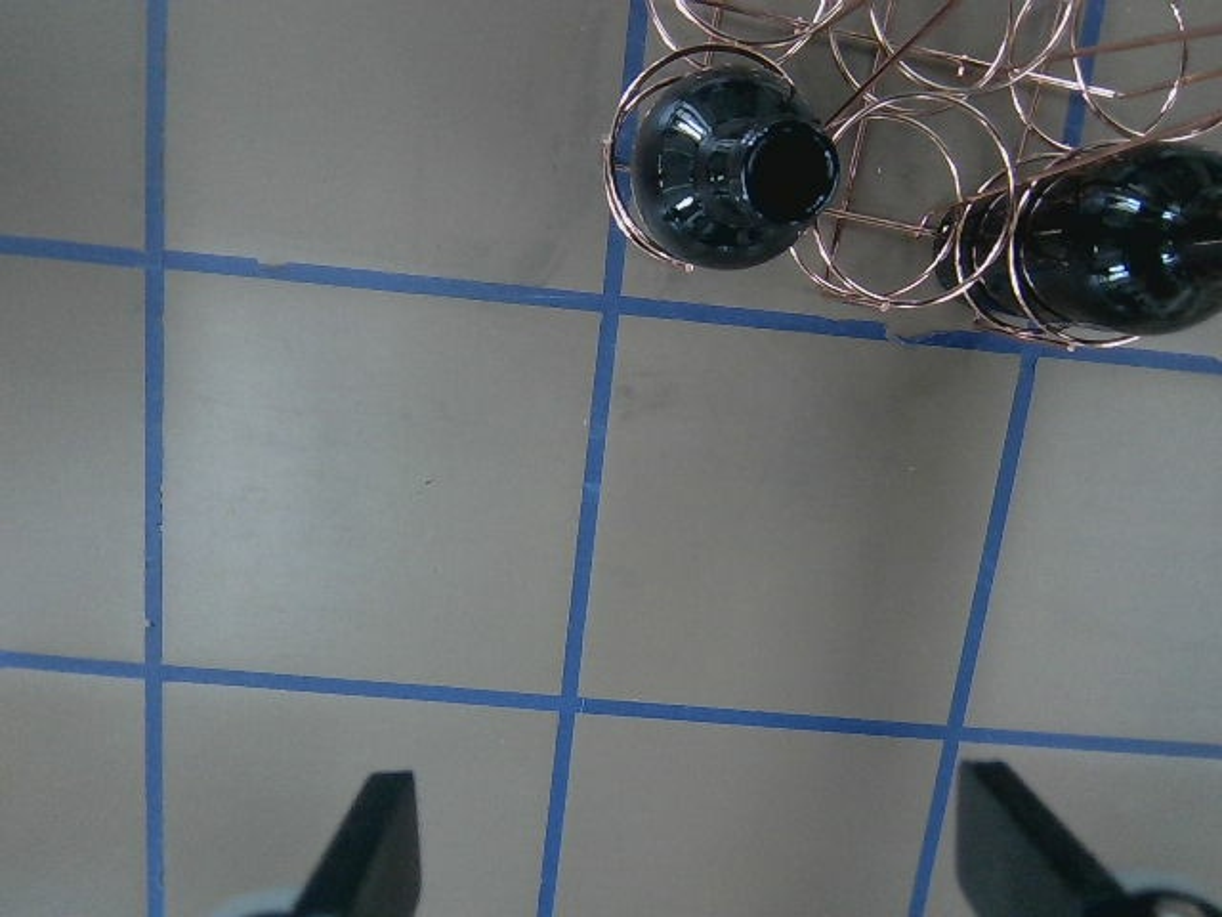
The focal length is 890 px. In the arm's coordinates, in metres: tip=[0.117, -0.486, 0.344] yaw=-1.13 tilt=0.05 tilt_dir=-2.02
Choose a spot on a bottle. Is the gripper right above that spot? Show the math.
Bottle: pixel (736, 167)
Where the gripper would land: (615, 467)
Gap right in the picture ≈ 0.026 m
Gap up in the picture ≈ 0.120 m
Picture right, in the arm's axes = (cos(yaw), sin(yaw)) = (cos(-1.13), sin(-1.13)) = (0.427, -0.904)
Picture up, in the arm's axes = (-sin(yaw), cos(yaw)) = (0.904, 0.427)
Move = gap right · picture right + gap up · picture up = 0.026 · (0.427, -0.904) + 0.120 · (0.904, 0.427) = (0.120, 0.028) m
Target = tip + move = (0.117, -0.486) + (0.120, 0.028) = (0.237, -0.458) m
Length of the move = √(0.120² + 0.028²) = 0.123 m
Lined up (within 0.02 m)? 0.123 ≥ 0.02, so no
